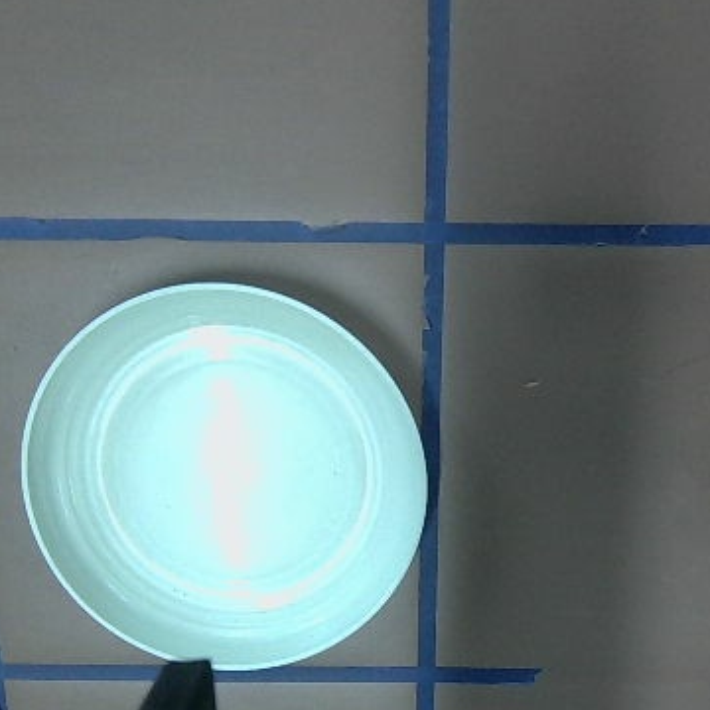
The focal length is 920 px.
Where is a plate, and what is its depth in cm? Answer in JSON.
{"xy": [225, 462], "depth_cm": 46.6}
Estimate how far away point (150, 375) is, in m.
0.45
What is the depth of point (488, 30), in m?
0.41
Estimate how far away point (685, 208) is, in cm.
43.7
